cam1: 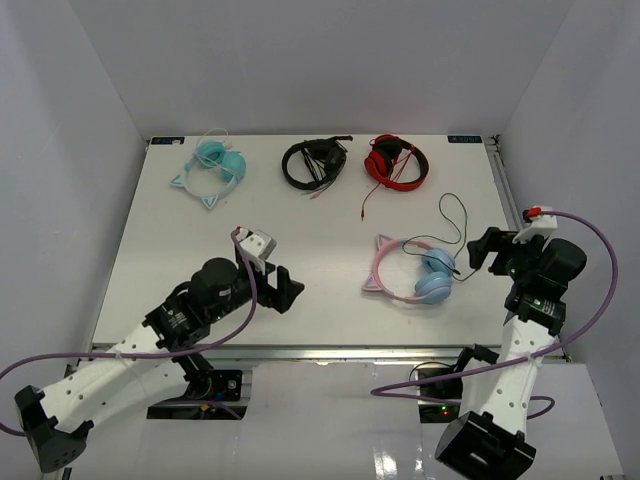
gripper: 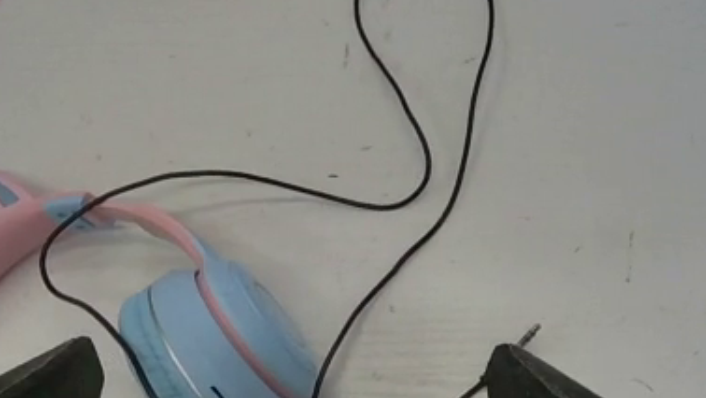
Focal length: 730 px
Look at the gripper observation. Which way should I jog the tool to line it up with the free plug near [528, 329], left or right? right
